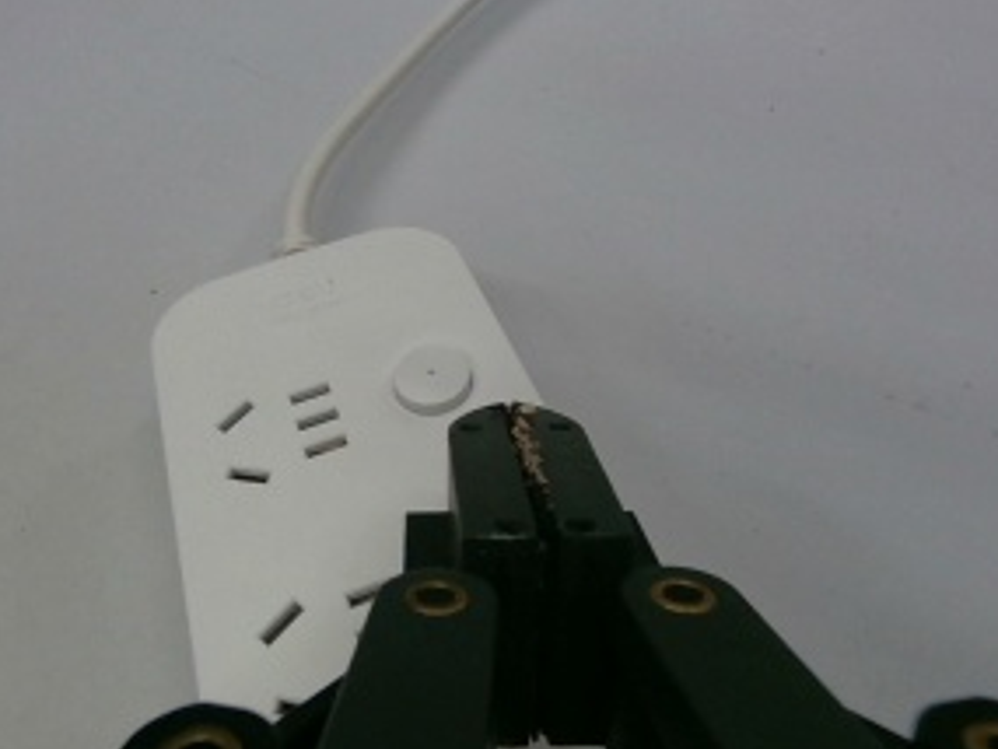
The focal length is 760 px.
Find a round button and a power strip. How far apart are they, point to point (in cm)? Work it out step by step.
Round button: pixel (432, 383), depth ≈ 13.8 cm
Power strip: pixel (278, 481), depth ≈ 13.2 cm
Difference in the image plane ≈ 3.2 cm
Depth difference = 13.8 - 13.2 = 0.6 cm
Straight-line distance = √(difference in the image plane² + depth difference²) = √(3.2² + 0.6²) = 3.3 cm
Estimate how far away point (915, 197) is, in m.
0.200
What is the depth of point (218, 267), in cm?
21.1
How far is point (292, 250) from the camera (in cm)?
18.1
